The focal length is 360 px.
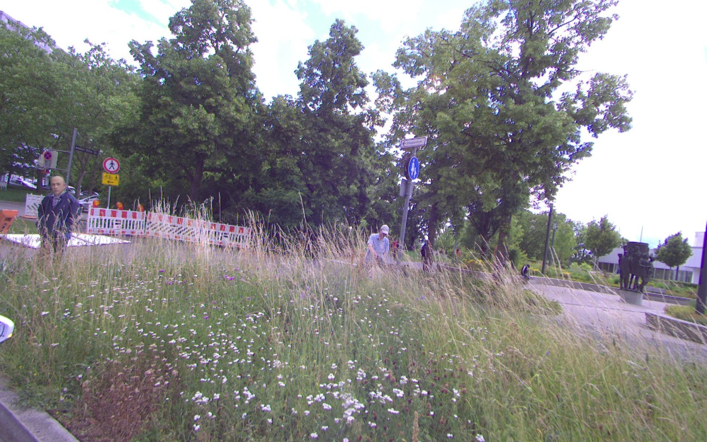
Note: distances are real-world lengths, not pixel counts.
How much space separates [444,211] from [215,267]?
13.2 m

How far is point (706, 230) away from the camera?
10.4 meters

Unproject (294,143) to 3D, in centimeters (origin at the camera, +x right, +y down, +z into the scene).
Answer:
(-330, -459, 1981)

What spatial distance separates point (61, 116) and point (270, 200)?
22.9 m

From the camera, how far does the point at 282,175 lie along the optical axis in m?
16.9

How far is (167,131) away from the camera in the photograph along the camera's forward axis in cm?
1559

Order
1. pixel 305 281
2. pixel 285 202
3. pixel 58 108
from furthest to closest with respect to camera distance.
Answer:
pixel 58 108
pixel 285 202
pixel 305 281

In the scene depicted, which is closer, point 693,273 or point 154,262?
point 154,262

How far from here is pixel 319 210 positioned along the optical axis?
17.9 m

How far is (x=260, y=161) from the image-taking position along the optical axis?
57.8 feet

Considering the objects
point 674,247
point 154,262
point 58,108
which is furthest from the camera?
point 674,247

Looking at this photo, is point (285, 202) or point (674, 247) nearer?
point (285, 202)

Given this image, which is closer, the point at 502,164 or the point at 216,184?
the point at 502,164

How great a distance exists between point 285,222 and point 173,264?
11435 millimetres

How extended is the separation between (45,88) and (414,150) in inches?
1403

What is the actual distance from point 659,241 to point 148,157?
4085 cm

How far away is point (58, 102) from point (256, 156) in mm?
22192

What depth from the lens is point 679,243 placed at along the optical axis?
31.0 m

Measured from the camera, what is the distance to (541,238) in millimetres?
74756

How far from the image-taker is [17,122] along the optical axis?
28.4m

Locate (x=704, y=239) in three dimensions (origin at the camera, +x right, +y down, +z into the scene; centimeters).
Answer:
(991, 24, 1030)

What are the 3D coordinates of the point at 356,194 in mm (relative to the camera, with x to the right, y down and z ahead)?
(72, -1962, 20368)

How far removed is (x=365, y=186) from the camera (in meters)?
19.2
